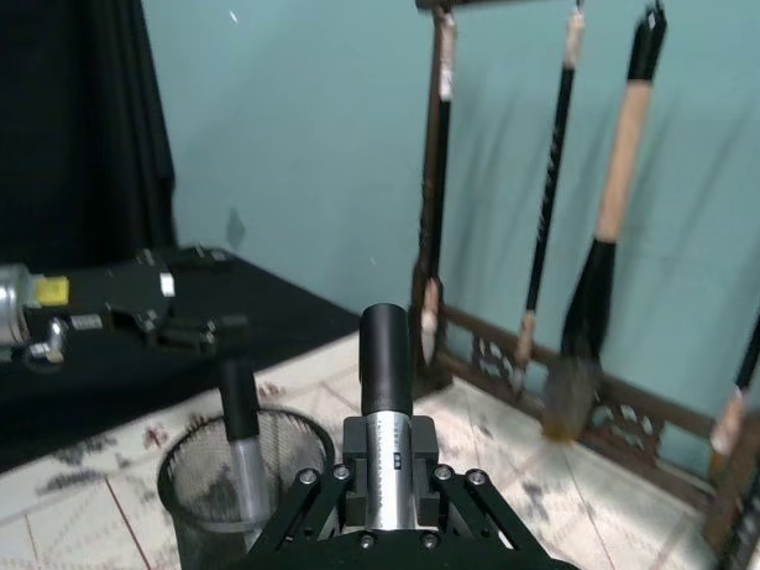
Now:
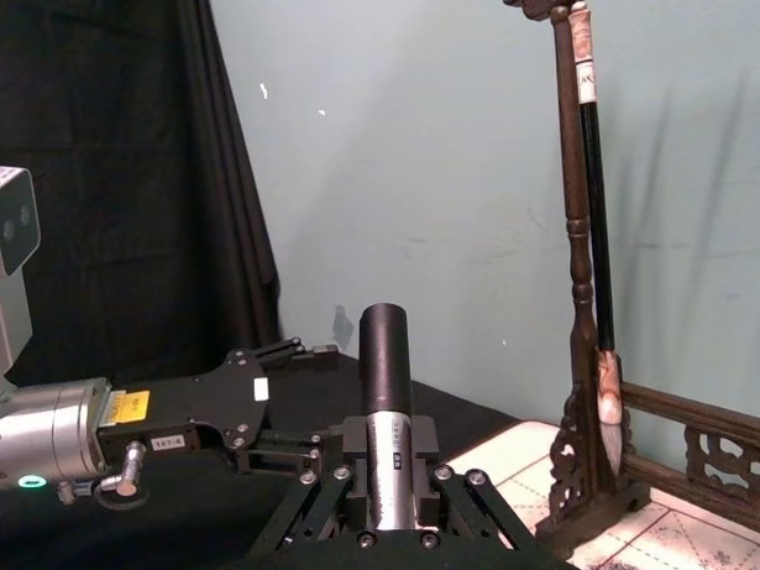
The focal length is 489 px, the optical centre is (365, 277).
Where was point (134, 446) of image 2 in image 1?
[56, 322]
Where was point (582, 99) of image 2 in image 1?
[442, 96]
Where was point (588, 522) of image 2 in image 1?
hidden
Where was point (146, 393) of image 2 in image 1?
[65, 281]
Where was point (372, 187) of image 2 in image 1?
[276, 104]
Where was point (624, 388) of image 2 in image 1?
[441, 307]
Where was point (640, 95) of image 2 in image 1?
[498, 83]
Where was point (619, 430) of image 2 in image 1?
[434, 337]
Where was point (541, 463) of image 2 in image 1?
hidden
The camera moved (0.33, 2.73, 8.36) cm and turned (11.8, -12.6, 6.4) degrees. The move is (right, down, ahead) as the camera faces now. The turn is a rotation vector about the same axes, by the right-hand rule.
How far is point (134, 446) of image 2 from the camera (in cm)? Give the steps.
Same point in image 1: (56, 322)
Lens distortion: small
With the camera's turn undone = (56, 322) rotated by (-11.8, 12.6, -6.4) degrees = (192, 444)
Shift in x = 192 − 134 = 58 px
Pixels from centre = 192 − 365 = -173 px
Depth = (focal length × move right − pixels from centre × move ahead) / shift = (489 × 0.33 − (-173) × 8.36) / 58 = (161.37 − (-1446.28)) / 58 = 1607.65 / 58 = 27.7 cm
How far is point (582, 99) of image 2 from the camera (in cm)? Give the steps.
Same point in image 1: (442, 96)
Lens distortion: small
With the camera's turn undone = (442, 96) rotated by (-11.8, 12.6, -6.4) degrees = (535, 184)
Shift in y = 184 − 99 = 85 px
Pixels from centre = 184 − 277 = -93 px
Depth = (focal length × move down − pixels from centre × move ahead) / shift = (489 × 2.73 − (-93) × 8.36) / 85 = (1334.97 − (-777.48)) / 85 = 2112.45 / 85 = 24.9 cm
